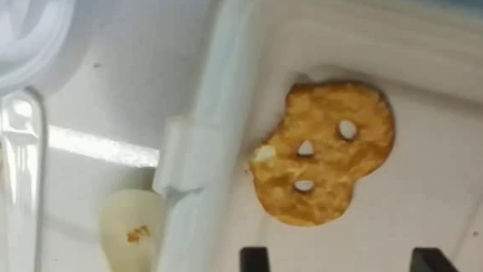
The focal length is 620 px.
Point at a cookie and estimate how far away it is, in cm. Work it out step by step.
Pixel: (329, 156)
Endpoints: (280, 222), (363, 82)
Size in pixels = √((363 - 280)² + (222 - 82)²) = 163 px
Real size ≈ 6.2 cm
Depth = focal length · real size / size in pixels = 620 · 6.2 / 163 = 23.6 cm
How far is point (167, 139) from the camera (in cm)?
21.5
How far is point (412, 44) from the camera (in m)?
0.209
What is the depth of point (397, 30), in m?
0.202
